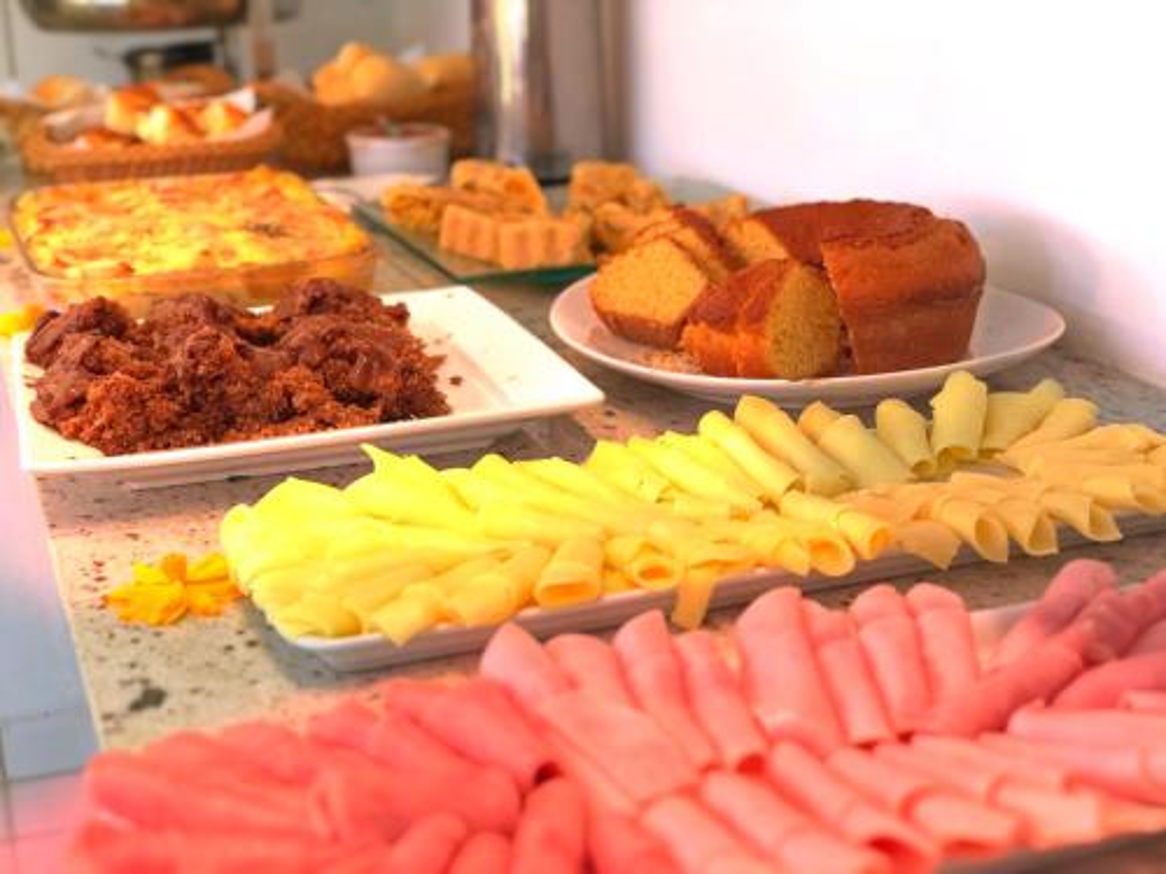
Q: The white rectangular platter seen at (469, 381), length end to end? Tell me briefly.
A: Probably 0.32 meters.
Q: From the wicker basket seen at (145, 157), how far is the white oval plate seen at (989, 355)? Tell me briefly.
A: The distance is about 0.86 meters.
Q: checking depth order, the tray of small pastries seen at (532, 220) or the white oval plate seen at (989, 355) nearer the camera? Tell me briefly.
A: The closer one is the white oval plate.
